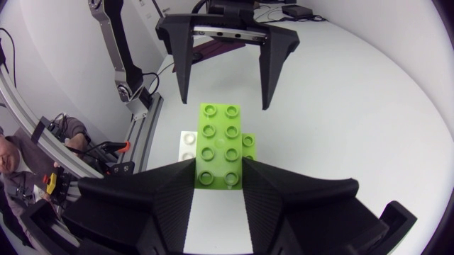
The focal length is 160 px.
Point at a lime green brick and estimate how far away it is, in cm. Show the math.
Location: (220, 137)
Endpoints: (196, 145), (242, 147)
Apparent span = sqrt((242 - 196)**2 + (147 - 145)**2) = 46 px
Physical span ~ 3.3 cm
Distance = focal length * physical span / apparent span = 160 * 3.3 / 46 = 11.5 cm
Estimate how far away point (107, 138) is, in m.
1.260
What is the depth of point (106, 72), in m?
1.340
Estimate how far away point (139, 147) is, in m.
0.360
